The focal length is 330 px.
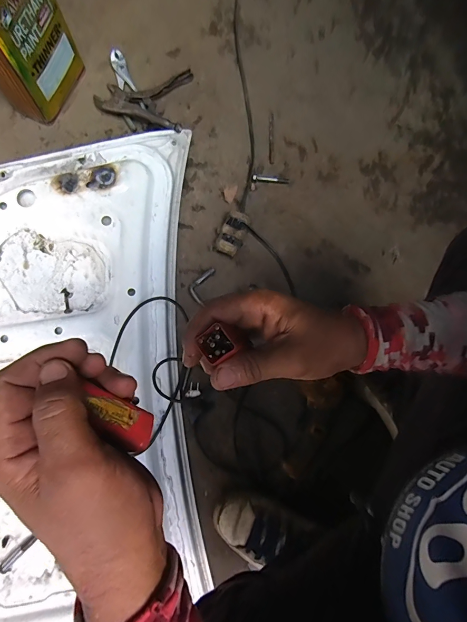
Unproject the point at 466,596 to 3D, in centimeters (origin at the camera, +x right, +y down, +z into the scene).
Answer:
(13.7, 17.0, 20.1)

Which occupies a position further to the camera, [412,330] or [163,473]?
[163,473]

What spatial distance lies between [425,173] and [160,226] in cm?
58.1

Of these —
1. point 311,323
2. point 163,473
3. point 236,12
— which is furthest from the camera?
point 236,12

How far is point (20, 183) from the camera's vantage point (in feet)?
2.106

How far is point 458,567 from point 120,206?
674mm

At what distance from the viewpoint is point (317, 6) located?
0.838 meters

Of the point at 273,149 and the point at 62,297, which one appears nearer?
the point at 62,297

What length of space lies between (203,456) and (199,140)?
0.663 m

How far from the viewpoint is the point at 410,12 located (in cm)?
86.0

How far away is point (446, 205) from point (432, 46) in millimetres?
425

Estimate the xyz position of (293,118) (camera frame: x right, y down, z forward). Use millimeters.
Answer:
(134, -438, 788)

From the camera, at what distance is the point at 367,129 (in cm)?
79.0

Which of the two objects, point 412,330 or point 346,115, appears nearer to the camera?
point 412,330

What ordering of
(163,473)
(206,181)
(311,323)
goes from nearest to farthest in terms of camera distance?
(311,323)
(163,473)
(206,181)

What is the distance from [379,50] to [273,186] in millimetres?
458

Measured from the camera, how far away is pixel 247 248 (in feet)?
2.282

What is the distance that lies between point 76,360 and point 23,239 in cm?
59.8

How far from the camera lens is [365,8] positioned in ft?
2.929

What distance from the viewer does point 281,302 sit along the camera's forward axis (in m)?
0.248

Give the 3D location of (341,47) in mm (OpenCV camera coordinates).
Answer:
(253, -627, 834)

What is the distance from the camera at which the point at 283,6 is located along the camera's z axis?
831 mm

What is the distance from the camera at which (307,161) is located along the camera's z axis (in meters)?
0.755
